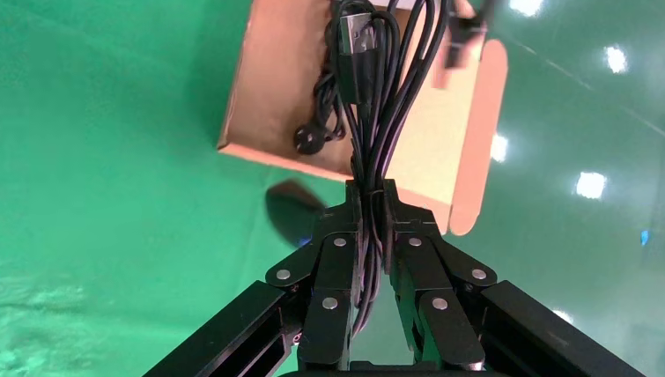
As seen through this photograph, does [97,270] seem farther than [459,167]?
No

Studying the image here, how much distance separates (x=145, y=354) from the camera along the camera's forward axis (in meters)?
0.394

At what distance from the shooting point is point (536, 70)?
63.3cm

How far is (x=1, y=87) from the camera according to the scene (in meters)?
0.335

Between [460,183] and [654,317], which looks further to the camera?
[654,317]

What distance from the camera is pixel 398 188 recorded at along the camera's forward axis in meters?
0.520

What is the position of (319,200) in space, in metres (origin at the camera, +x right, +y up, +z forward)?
(-0.016, -0.014, 0.469)

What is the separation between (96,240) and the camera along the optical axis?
0.370 meters

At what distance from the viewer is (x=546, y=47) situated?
2.107 feet

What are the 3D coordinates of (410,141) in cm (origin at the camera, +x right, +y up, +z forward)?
(10.7, 6.5, 52.5)

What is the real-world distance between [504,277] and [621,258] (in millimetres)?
362

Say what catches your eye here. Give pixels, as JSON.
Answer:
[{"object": "USB plug", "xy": [356, 70]}]

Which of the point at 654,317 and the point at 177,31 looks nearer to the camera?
the point at 177,31

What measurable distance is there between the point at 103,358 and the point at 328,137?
326 mm

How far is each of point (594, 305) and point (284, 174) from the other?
699mm

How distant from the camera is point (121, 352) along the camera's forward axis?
0.384 m

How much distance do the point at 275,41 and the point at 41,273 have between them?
32.3 centimetres

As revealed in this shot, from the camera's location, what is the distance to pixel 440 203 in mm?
553
